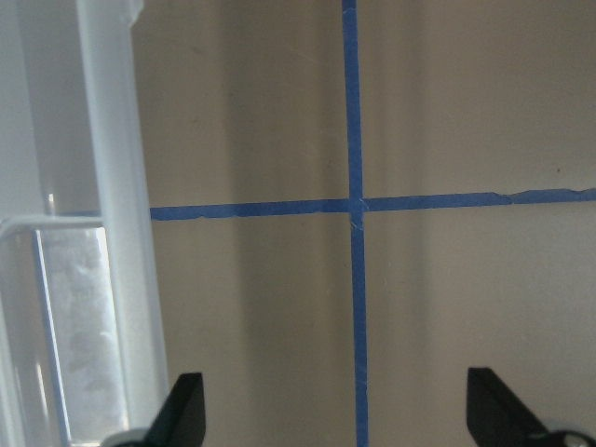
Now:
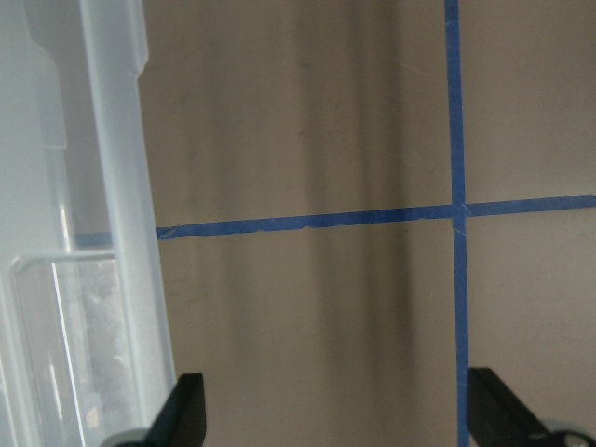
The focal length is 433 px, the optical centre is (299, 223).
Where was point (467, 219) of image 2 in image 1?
[364, 213]
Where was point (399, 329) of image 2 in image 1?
[297, 324]
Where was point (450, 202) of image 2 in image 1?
[347, 196]
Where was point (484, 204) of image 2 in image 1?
[383, 199]
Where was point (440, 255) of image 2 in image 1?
[337, 250]
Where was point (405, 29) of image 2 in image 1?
[301, 16]
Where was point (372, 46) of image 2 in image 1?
[266, 33]
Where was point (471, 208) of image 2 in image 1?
[368, 202]
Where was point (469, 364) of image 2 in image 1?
[368, 362]
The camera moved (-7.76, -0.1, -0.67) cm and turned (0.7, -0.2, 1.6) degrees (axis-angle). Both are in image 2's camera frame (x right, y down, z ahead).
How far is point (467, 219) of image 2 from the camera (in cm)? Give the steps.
Same point in image 1: (364, 213)
Lens distortion: small
Without the rotation = (364, 213) rotated by (-0.7, 0.2, -1.6) degrees = (365, 216)
Parallax in x = 365 - 467 = -102 px
Pixels from centre = 365 - 299 = 66 px
Depth = (focal length · move right - pixels from centre · move ahead) / parallax = (433 · (-7.76) - 66 · (-0.67)) / (-102) = (-3360.08 - (-44.22)) / (-102) = -3315.86 / (-102) = 32.5 cm
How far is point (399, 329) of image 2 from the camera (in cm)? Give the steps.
Same point in image 1: (297, 324)
Lens distortion: small
Without the rotation = (297, 324) rotated by (-0.7, 0.2, -1.6) degrees = (301, 330)
Parallax in x = 301 - 399 = -98 px
Pixels from centre = 301 - 299 = 2 px
Depth = (focal length · move right - pixels from centre · move ahead) / parallax = (433 · (-7.76) - 2 · (-0.67)) / (-98) = (-3360.08 - (-1.34)) / (-98) = -3358.74 / (-98) = 34.3 cm
